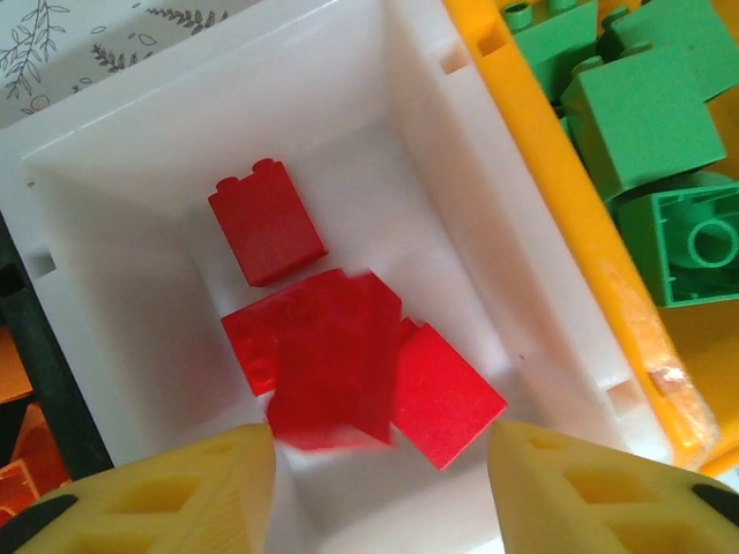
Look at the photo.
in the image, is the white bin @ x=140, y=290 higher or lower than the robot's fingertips Higher
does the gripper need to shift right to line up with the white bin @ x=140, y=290 No
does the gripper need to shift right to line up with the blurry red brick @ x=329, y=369 No
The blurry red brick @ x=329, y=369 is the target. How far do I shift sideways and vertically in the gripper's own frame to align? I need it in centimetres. 1.6cm to the left, 2.0cm down
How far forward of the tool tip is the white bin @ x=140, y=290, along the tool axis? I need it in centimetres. 5.6cm
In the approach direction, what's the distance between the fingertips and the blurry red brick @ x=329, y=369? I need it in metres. 0.051m
